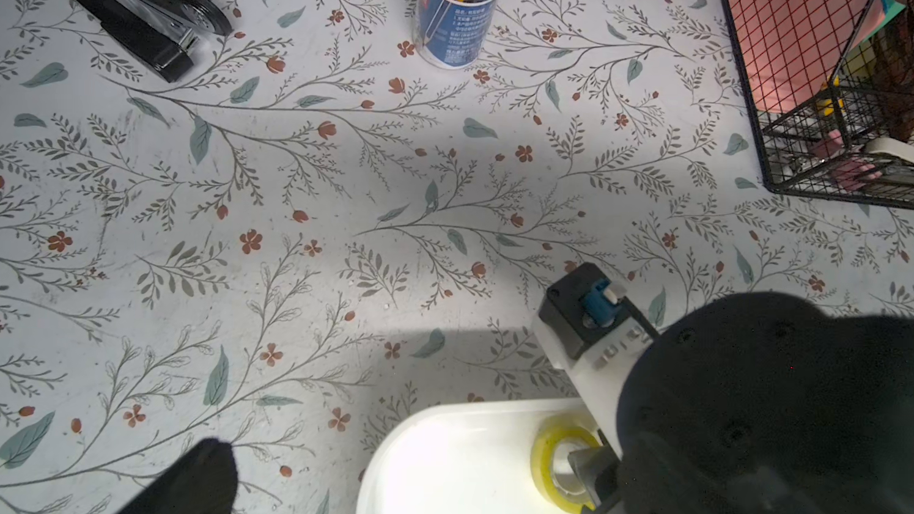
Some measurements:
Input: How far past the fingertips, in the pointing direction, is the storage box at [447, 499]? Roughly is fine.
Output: About 10 centimeters.
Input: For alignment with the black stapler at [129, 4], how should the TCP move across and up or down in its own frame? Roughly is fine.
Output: The gripper should go 24 centimeters left and 9 centimeters up.
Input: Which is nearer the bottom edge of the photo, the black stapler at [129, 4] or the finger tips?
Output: The finger tips are nearer the bottom of the photo than the black stapler at [129, 4].
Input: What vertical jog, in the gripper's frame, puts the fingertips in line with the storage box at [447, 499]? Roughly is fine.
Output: The TCP, moving up or down in the gripper's own frame to center on the storage box at [447, 499], needs to go 18 centimeters down.
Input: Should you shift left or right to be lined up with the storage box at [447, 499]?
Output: Right.
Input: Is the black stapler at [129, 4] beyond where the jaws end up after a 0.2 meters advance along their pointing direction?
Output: Yes.
